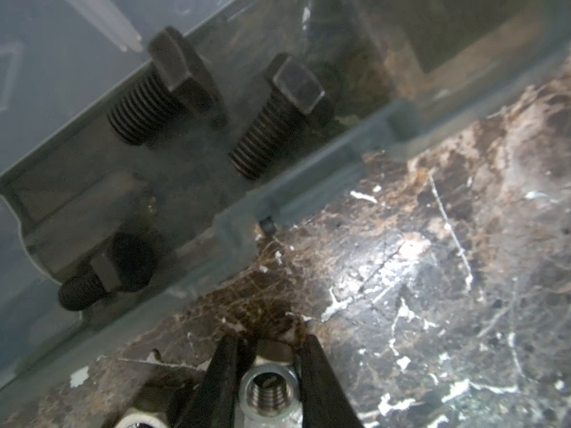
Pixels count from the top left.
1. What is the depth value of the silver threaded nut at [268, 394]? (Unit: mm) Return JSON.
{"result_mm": 88}
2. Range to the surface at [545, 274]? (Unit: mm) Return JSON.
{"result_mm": 102}
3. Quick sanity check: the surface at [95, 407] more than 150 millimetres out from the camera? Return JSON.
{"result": false}
